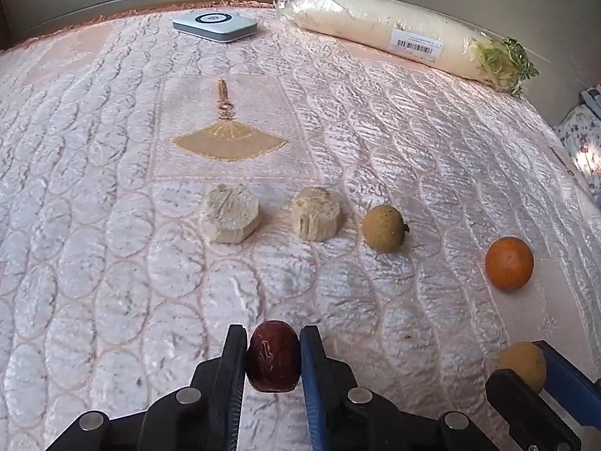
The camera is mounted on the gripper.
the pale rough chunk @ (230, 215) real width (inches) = 1
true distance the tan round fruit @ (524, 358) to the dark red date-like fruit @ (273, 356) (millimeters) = 108
